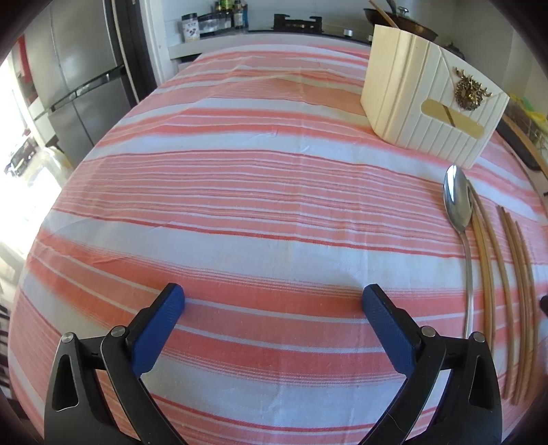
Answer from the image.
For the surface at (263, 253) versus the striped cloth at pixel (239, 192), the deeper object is the striped cloth at pixel (239, 192).
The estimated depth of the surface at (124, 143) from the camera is 19.5 centimetres.
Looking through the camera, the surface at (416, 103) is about 13.9 centimetres away.
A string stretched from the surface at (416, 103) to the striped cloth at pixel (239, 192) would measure 18.3 centimetres.
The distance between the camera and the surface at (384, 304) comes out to 8.3 centimetres.
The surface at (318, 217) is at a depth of 13.5 centimetres.
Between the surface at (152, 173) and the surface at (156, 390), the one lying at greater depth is the surface at (152, 173).
